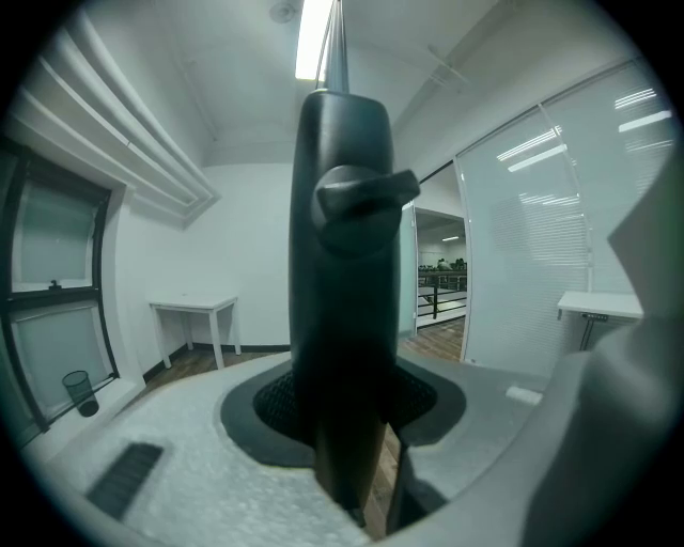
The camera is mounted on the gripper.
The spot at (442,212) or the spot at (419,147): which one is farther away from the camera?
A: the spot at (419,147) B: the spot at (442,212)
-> B: the spot at (442,212)
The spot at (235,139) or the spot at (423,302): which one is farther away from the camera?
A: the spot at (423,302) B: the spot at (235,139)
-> A: the spot at (423,302)
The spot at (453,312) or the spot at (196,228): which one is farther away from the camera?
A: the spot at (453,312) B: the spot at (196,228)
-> A: the spot at (453,312)
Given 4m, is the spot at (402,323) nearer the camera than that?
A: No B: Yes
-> B: Yes
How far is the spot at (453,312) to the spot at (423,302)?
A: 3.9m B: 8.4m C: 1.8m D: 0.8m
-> D: 0.8m
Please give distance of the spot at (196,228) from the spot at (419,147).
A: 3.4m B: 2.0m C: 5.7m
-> A: 3.4m
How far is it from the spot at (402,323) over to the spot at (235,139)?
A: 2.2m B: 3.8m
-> B: 3.8m
